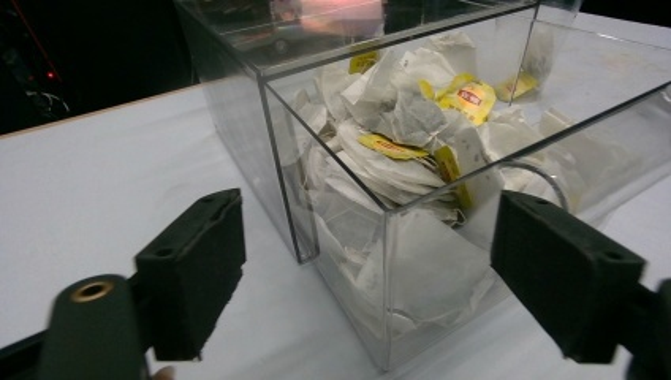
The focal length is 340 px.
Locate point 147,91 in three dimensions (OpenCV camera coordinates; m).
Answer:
(-0.866, -0.458, 1.575)

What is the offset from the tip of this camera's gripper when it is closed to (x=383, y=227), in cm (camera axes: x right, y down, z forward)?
(0.3, 0.2, -2.3)

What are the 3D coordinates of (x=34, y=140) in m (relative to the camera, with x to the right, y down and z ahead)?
(-0.295, -0.049, 0.333)

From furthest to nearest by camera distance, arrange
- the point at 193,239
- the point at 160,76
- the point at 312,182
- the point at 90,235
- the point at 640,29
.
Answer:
the point at 160,76
the point at 640,29
the point at 90,235
the point at 312,182
the point at 193,239

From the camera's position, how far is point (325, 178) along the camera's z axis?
0.389ft

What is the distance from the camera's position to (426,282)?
118 mm

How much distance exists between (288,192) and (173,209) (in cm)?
12.5

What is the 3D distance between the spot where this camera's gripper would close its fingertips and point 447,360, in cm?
9.0

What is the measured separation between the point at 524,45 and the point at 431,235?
15.0 centimetres

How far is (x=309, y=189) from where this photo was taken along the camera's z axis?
0.138 m

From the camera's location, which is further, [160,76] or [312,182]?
[160,76]

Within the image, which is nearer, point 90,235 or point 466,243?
point 466,243

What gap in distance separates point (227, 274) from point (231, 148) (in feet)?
0.632

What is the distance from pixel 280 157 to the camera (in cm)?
14.7

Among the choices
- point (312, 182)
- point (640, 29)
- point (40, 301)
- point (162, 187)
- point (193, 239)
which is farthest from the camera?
point (640, 29)

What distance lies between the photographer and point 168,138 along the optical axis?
0.317 m

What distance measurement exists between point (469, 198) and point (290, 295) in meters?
0.125

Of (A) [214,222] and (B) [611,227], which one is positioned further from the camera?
(B) [611,227]

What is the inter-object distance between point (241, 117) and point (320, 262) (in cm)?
8.7

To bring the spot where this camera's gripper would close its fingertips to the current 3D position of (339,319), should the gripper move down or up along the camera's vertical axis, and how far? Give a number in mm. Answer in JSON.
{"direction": "down", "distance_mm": 57}

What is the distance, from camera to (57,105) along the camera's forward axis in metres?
1.460

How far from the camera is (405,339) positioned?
139 mm

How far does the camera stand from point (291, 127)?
5.06 inches

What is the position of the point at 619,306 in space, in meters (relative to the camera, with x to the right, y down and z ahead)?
(0.051, 0.021, 0.062)

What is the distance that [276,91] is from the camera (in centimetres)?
13.0

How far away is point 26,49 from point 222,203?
195.3 centimetres

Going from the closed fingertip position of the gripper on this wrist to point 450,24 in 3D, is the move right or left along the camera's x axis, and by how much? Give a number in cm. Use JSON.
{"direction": "right", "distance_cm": 4.2}
